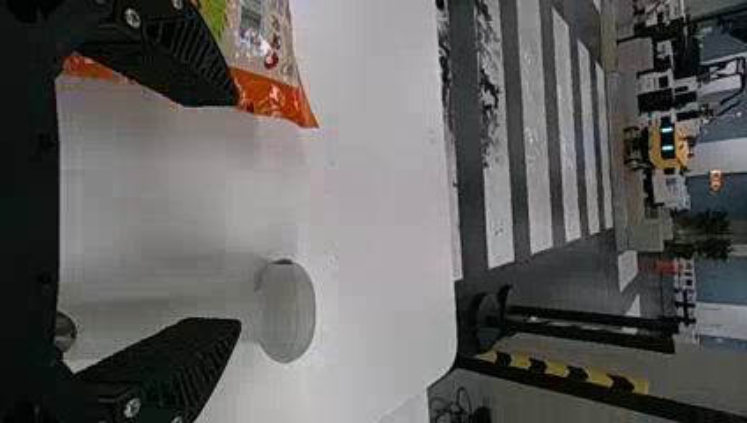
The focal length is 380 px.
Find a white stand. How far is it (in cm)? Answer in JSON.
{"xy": [288, 311], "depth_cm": 23.6}
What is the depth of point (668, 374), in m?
1.833
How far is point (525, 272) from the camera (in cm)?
277.9
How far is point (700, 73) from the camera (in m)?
8.001
